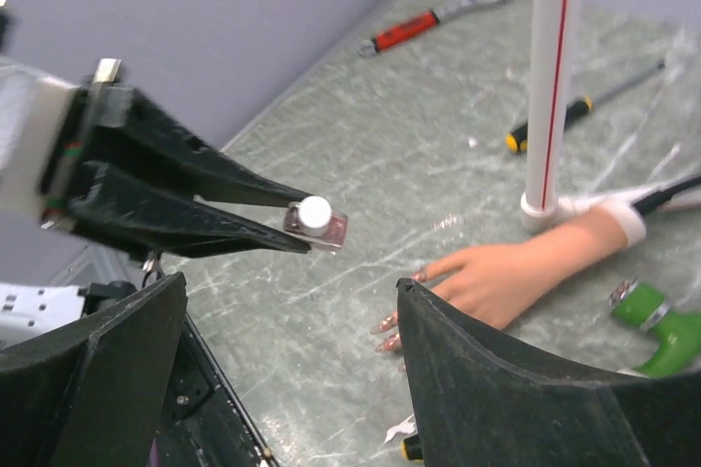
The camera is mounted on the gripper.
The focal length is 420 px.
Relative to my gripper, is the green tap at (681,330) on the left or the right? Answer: right
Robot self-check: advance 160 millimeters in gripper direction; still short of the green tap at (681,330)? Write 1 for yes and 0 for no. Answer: 0
